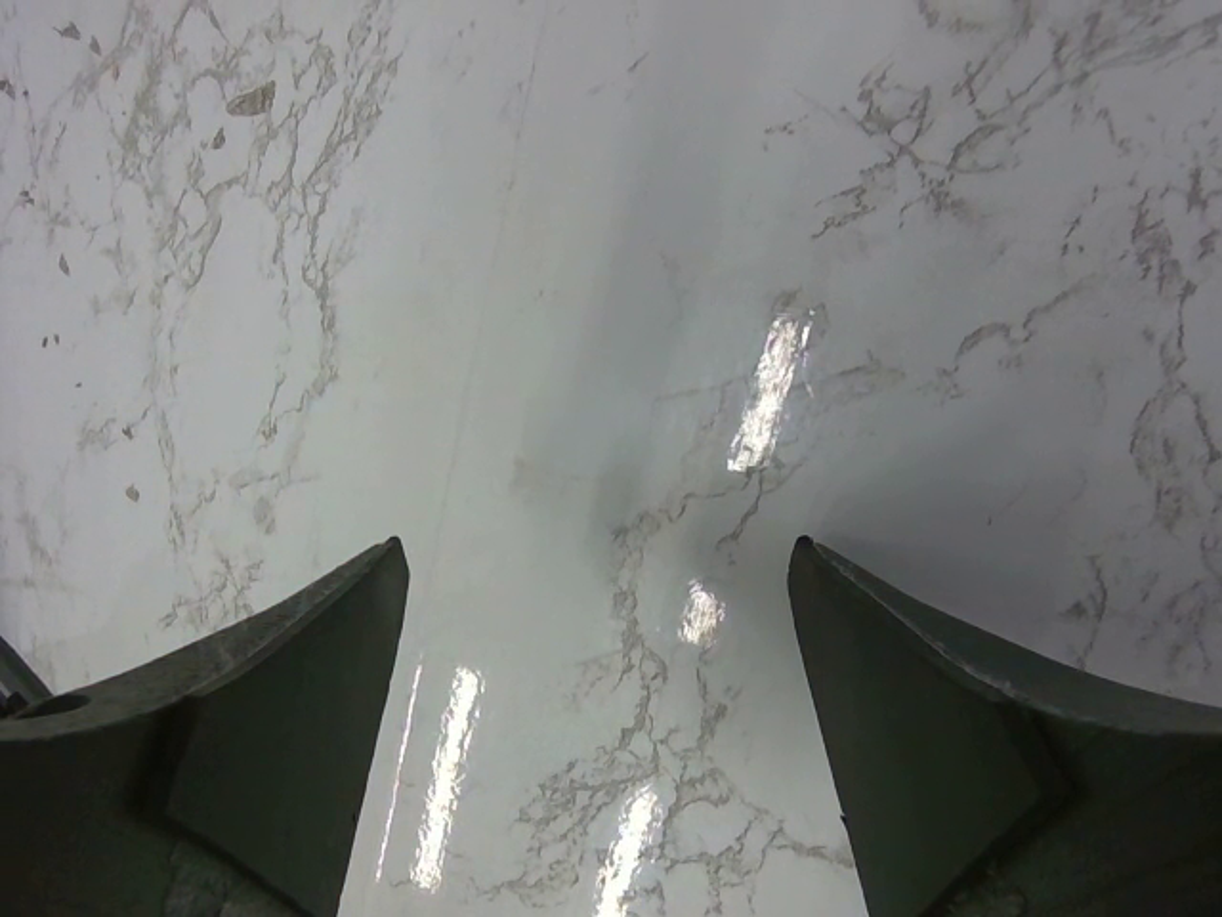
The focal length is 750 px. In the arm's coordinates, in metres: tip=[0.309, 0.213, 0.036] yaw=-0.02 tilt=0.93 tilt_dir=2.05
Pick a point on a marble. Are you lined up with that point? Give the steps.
Marble: pixel (600, 300)
Where the gripper would land if lowered vertically: (660, 543)
Error right in the picture: about -0.015 m
Error up in the picture: about 0.056 m
Picture right, in the arm's axes = (cos(yaw), sin(yaw)) = (cos(-0.02), sin(-0.02)) = (1.000, -0.020)
Picture up, in the arm's axes = (-sin(yaw), cos(yaw)) = (0.020, 1.000)
Move = error right * picture right + error up * picture up = -0.015 * (1.000, -0.020) + 0.056 * (0.020, 1.000) = (-0.014, 0.056) m
Goal = tip + move = (0.309, 0.213) + (-0.014, 0.056) = (0.295, 0.269) m
Distance to move = sqrt((-0.014)^2 + 0.056^2) = 0.058 m
Lined up (within 0.02 m)? 0.058 >= 0.02, so no
